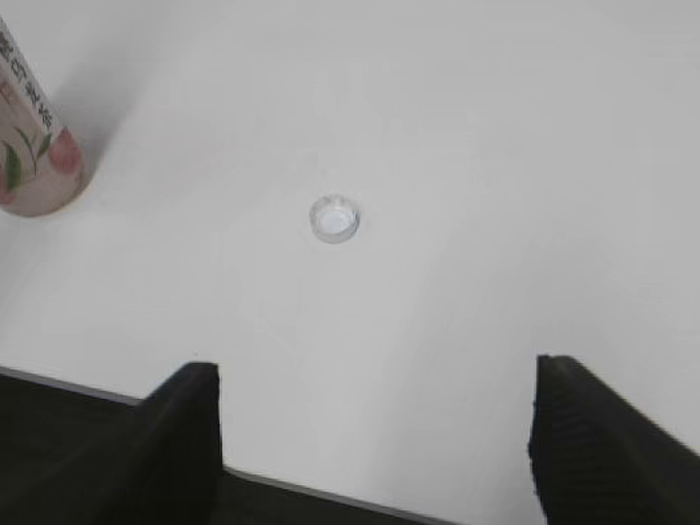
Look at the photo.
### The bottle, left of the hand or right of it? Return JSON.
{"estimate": "left"}

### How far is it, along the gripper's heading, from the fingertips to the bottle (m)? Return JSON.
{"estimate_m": 0.275}

